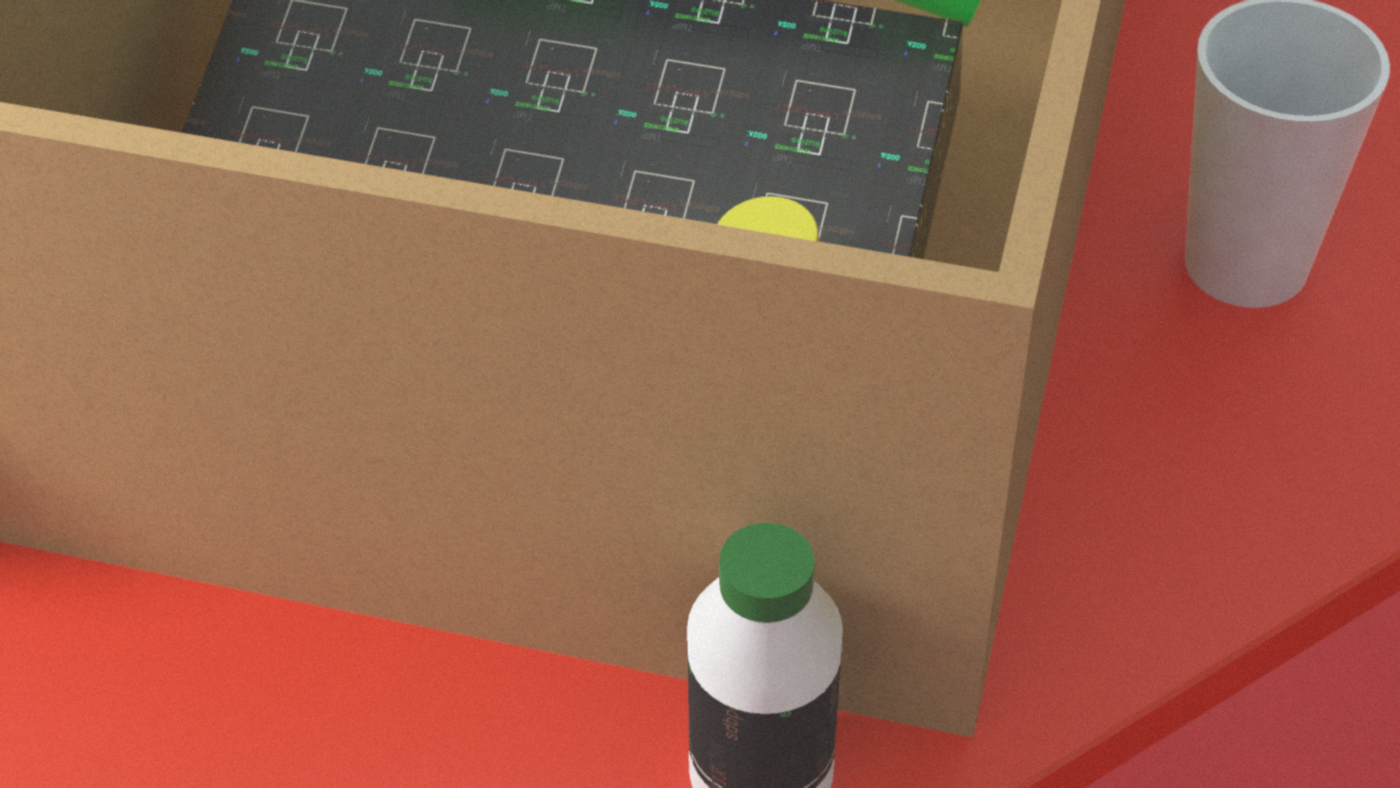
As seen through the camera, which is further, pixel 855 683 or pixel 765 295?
pixel 855 683

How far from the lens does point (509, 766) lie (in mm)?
870

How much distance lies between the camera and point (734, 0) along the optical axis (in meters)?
0.987

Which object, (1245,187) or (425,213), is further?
(1245,187)

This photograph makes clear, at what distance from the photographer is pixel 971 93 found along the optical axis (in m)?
1.099

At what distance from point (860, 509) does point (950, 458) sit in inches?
1.68

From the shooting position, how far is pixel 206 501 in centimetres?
88.5

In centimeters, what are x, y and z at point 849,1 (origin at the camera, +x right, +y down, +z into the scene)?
(6.9, -18.1, 114.2)

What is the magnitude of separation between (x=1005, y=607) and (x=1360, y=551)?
0.138 meters

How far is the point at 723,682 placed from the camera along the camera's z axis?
2.602ft

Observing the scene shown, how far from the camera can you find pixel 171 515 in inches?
35.29

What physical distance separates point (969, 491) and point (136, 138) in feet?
0.921

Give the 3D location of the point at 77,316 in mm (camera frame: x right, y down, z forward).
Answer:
(-207, -26, 824)

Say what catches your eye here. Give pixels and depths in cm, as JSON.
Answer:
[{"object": "cup", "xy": [1270, 157], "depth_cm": 94.3}]

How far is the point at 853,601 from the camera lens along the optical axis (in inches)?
32.89

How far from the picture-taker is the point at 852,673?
866 mm

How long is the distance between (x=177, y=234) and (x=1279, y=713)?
1369mm

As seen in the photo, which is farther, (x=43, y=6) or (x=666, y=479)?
(x=43, y=6)
